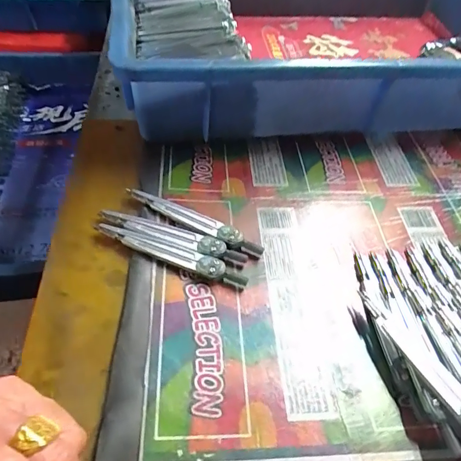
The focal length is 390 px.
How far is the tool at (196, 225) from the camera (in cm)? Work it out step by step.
Opposite edges: (127, 188), (263, 253)
Real size across the view ≈ 10.9 cm
Size in the image = √((263 − 127)² + (253 − 188)²) = 151 px
Distance = focal length × real size ÷ size in the image = 390 × 10.9 ÷ 151 = 28.2 cm
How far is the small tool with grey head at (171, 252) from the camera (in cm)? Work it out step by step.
Opposite edges: (98, 230), (248, 281)
Real size across the view ≈ 10.6 cm
Size in the image = √((248 − 98)² + (281 − 230)²) = 158 px
Distance = focal length × real size ÷ size in the image = 390 × 10.6 ÷ 158 = 26.2 cm
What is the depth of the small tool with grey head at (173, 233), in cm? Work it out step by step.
Opposite edges: (100, 211), (248, 258)
Real size across the view ≈ 10.8 cm
Size in the image = √((248 − 100)² + (258 − 211)²) = 155 px
Distance = focal length × real size ÷ size in the image = 390 × 10.8 ÷ 155 = 27.2 cm
